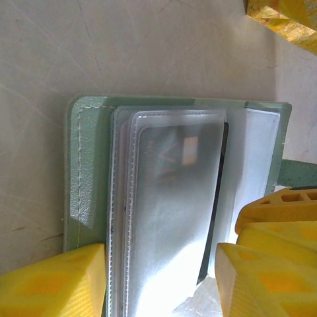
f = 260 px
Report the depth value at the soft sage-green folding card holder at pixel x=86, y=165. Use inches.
3.2 inches

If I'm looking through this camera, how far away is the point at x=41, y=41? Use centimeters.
7.0 centimeters

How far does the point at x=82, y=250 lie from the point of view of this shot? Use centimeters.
8.3 centimeters

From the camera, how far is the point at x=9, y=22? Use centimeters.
6.4 centimeters

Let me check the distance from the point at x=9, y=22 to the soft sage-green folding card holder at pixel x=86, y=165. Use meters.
0.042 meters

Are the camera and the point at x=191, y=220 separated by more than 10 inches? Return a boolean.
False

